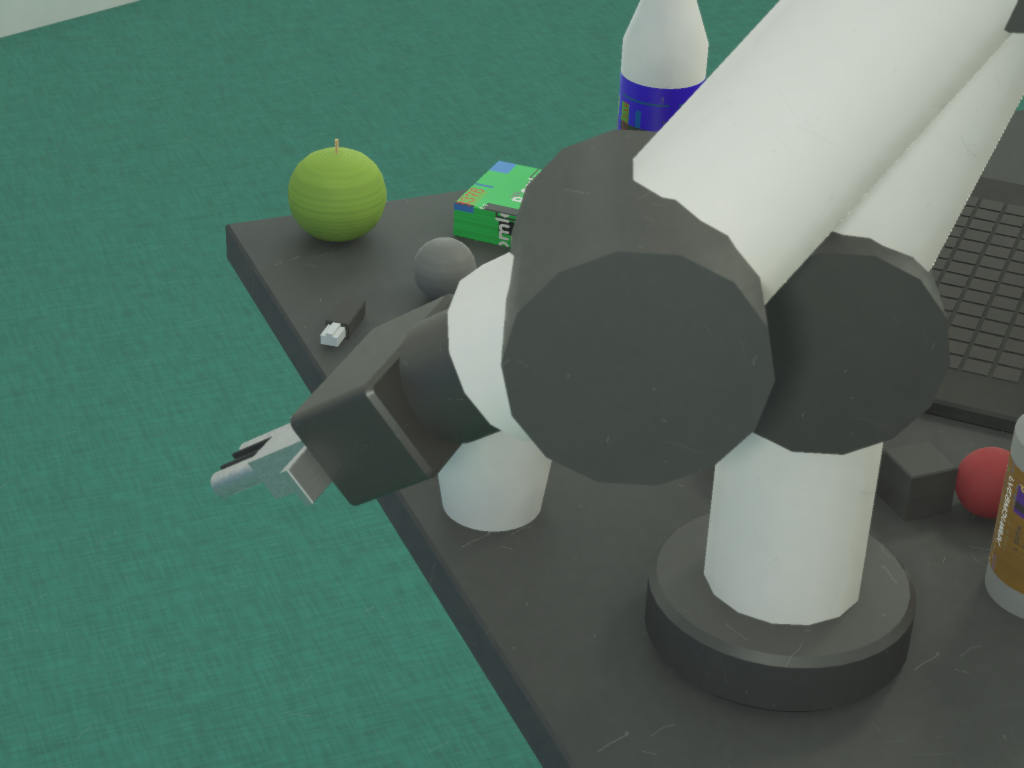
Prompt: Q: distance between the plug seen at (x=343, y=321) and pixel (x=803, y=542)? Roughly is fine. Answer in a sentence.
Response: The 3D distance between the plug seen at (x=343, y=321) and pixel (x=803, y=542) comes to 0.4 metres.

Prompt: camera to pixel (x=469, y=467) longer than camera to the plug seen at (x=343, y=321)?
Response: no

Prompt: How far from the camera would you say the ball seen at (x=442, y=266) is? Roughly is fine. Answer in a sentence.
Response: In camera coordinates, the ball seen at (x=442, y=266) has a depth of 1.3 metres.

